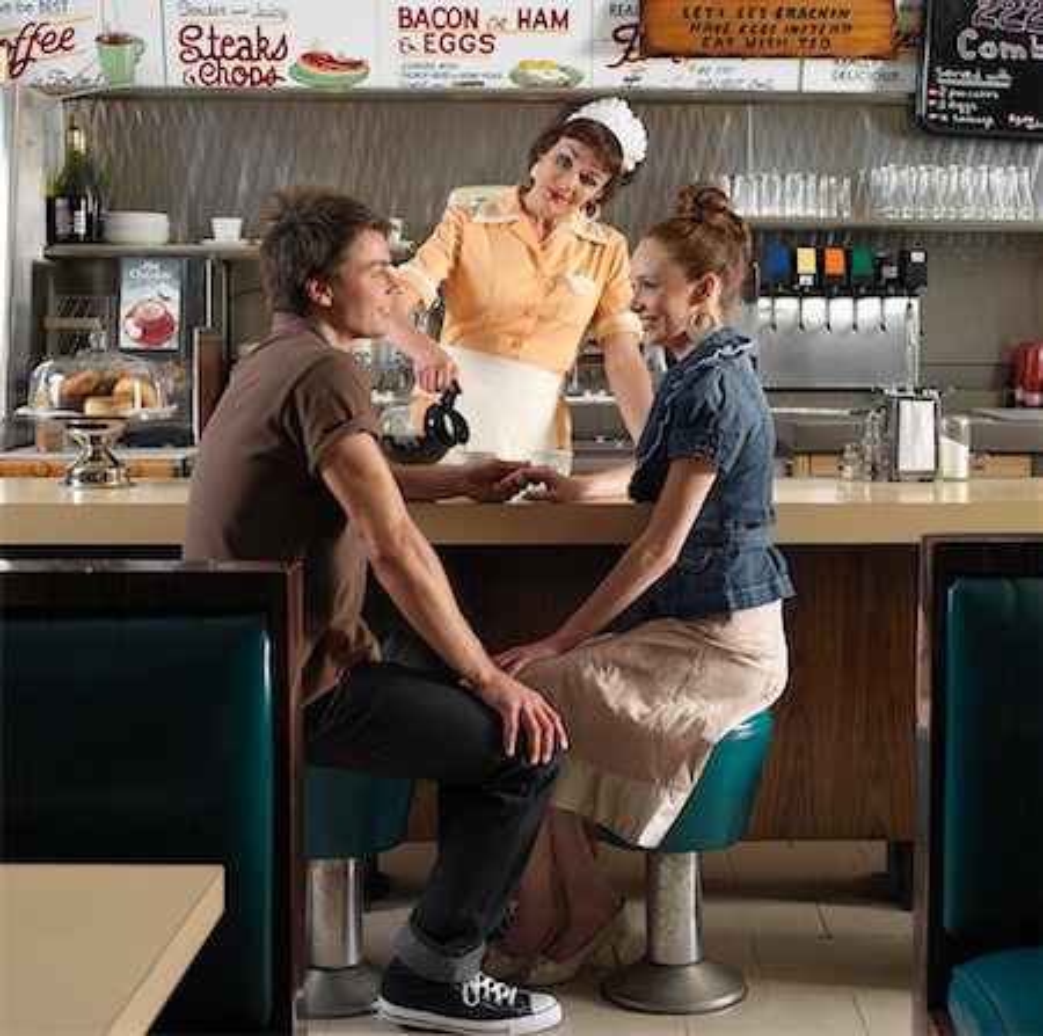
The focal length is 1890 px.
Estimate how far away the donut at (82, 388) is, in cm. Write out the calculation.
Edge pixels: (59, 386), (98, 386)
Actual size ≈ 8.2 cm
Size in the image = 98 - 59 = 39 px
Depth = focal length · actual size / size in the image = 1890 · 8.2 / 39 = 397.4 cm
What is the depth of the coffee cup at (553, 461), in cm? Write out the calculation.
Edge pixels: (529, 460), (572, 463)
Actual size ≈ 9.3 cm
Size in the image = √((572 - 529)² + (463 - 460)²) = 43 px
Depth = focal length · actual size / size in the image = 1890 · 9.3 / 43 = 408.8 cm
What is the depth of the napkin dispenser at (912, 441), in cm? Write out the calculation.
Edge pixels: (913, 390), (913, 481)
Actual size ≈ 19.0 cm
Size in the image = 481 - 390 = 91 px
Depth = focal length · actual size / size in the image = 1890 · 19.0 / 91 = 394.6 cm
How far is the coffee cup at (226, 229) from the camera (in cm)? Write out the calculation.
Edge pixels: (211, 228), (242, 228)
Actual size ≈ 11.6 cm
Size in the image = 242 - 211 = 31 px
Depth = focal length · actual size / size in the image = 1890 · 11.6 / 31 = 707.2 cm
